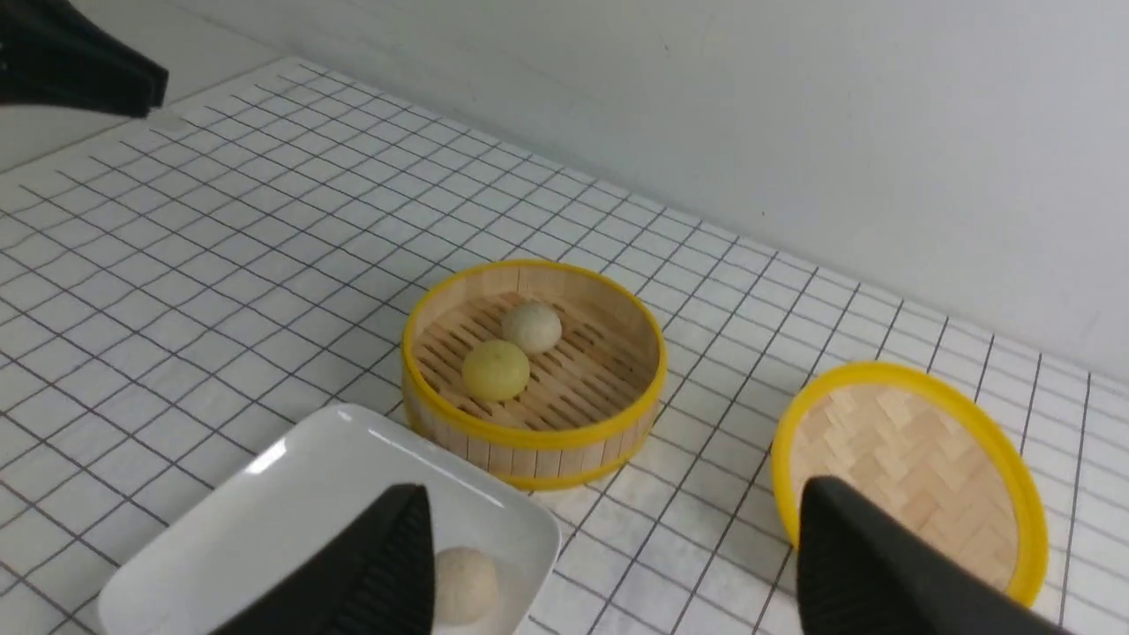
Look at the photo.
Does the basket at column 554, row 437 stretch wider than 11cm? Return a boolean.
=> true
